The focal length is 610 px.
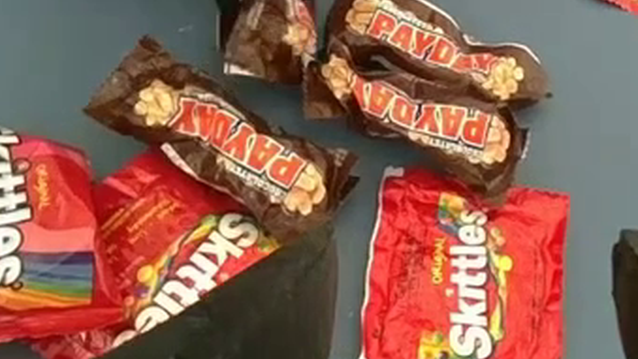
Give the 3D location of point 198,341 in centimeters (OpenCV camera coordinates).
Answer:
(-1.2, 1.7, 6.8)

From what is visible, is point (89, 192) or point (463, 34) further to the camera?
point (463, 34)

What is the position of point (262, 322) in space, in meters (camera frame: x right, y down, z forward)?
(-0.006, 0.016, 0.071)

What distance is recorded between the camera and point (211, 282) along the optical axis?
20.8cm

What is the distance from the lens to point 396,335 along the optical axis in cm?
20.5

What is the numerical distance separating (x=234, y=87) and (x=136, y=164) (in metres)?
0.051

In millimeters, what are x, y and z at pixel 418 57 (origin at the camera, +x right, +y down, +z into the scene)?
(41, -50, 244)

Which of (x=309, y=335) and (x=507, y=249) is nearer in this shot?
(x=309, y=335)

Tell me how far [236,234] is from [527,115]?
133 mm

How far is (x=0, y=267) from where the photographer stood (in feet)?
0.632

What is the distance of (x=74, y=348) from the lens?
0.200 metres

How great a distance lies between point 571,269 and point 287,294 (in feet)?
0.578

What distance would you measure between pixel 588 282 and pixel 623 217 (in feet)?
0.117

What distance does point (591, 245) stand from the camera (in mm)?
228

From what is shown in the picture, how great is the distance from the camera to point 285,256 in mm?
92

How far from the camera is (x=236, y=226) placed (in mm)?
219

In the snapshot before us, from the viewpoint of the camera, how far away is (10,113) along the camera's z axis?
0.247 meters

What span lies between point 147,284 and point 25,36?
12.4 centimetres

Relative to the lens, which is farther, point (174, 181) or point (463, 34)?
point (463, 34)

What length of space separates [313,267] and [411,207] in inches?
5.69

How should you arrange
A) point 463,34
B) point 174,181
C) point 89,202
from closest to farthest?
point 89,202 → point 174,181 → point 463,34

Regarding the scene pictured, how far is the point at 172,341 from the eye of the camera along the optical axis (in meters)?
0.068

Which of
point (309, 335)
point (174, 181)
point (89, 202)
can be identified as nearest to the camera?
point (309, 335)
